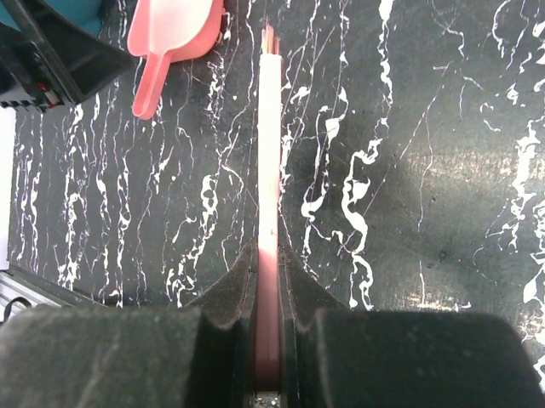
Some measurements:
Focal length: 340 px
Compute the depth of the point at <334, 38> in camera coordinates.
30.1 cm
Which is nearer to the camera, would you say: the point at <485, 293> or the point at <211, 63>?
the point at <485, 293>
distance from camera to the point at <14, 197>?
65.8 cm
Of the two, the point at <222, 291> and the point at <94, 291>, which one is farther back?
the point at <94, 291>
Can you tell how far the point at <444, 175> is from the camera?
25.2 cm
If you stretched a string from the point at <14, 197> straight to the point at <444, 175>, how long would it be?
76.4 cm
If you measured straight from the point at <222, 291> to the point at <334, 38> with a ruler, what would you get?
28.3 cm
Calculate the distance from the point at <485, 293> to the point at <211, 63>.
34.9 cm
